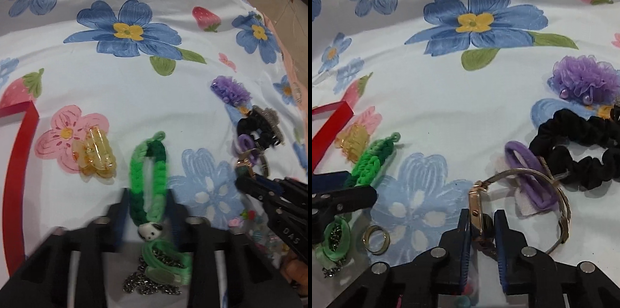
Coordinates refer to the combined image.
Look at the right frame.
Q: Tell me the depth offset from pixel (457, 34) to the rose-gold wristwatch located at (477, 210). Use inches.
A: -8.2 inches
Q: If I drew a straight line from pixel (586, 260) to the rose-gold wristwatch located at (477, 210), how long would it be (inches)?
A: 2.9 inches
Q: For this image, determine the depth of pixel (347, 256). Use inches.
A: 4.8 inches
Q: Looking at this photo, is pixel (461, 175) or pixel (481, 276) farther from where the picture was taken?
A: Pixel (461, 175)
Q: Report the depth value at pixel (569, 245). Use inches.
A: 3.7 inches
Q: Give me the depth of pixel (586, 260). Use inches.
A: 3.4 inches
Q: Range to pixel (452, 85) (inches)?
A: 8.6 inches
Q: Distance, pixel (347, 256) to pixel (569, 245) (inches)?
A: 6.5 inches
